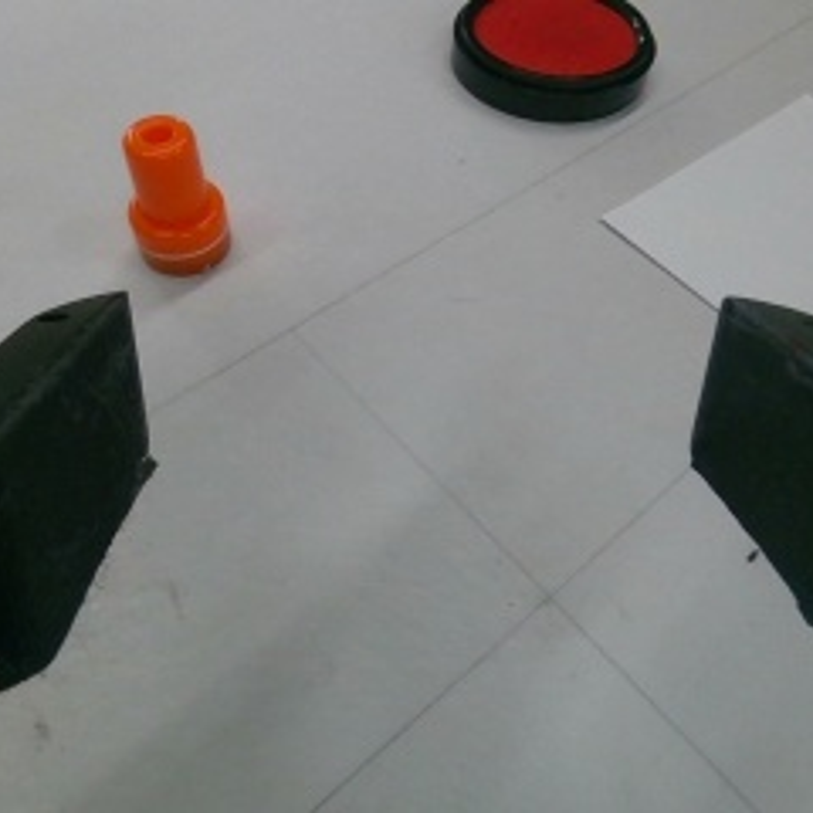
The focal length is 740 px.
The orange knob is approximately 23 millimeters in width.
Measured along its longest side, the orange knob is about 40 millimeters.
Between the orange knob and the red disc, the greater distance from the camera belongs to the red disc.
